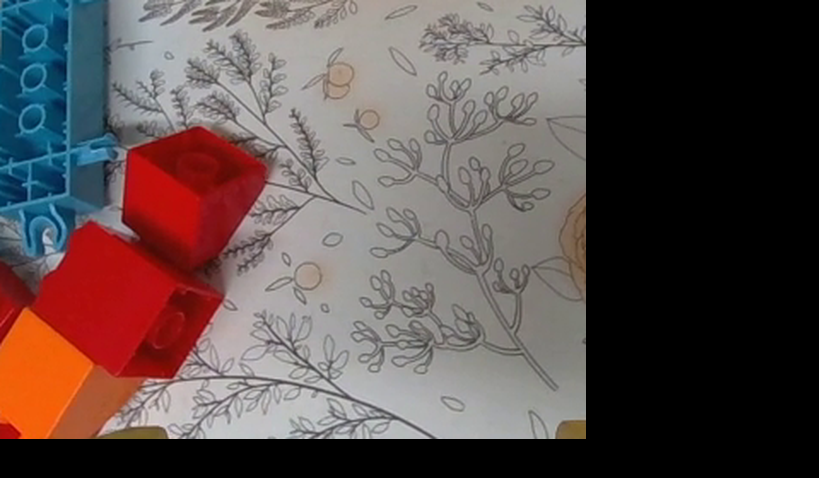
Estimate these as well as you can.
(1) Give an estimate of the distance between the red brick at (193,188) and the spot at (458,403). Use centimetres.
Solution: About 10.0 centimeters
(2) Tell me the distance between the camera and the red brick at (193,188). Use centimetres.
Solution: About 20.3 centimeters
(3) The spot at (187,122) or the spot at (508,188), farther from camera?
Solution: The spot at (187,122)
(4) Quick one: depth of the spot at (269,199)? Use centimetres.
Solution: About 22.5 centimeters
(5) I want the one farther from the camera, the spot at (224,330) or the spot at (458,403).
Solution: The spot at (224,330)
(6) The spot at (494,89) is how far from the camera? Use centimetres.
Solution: About 20.7 centimeters
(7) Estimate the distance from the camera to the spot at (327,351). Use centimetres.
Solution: About 20.6 centimeters
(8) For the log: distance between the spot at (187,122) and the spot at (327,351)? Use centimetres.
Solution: About 9.7 centimeters
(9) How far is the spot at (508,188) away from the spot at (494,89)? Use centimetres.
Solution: About 3.3 centimeters
